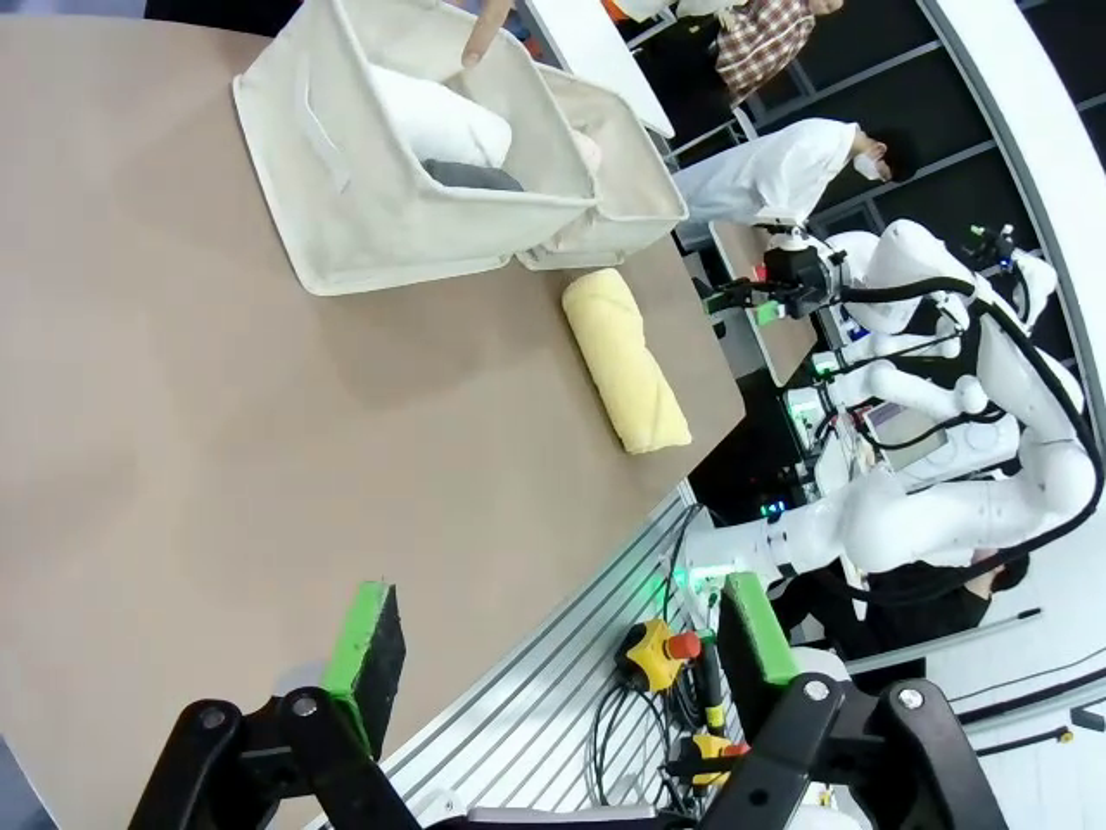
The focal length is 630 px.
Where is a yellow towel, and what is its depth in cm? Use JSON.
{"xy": [605, 319], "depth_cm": 68.8}
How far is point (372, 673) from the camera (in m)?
0.112
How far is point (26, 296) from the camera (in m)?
0.259
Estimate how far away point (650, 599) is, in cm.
95.5
